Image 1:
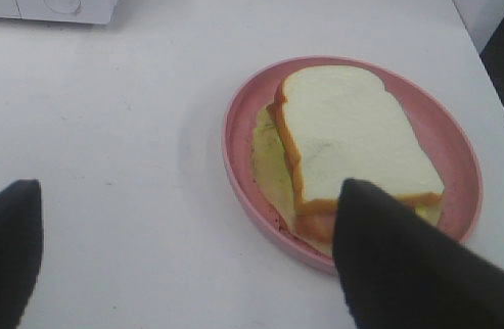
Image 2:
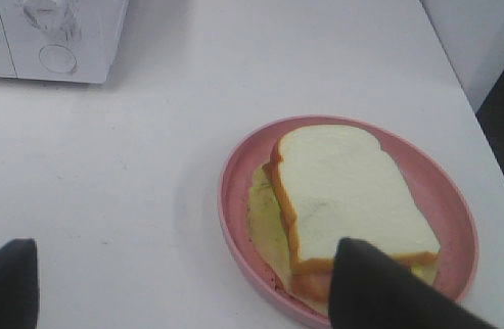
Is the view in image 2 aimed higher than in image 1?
yes
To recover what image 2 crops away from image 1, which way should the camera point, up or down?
down
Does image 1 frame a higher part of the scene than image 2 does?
no
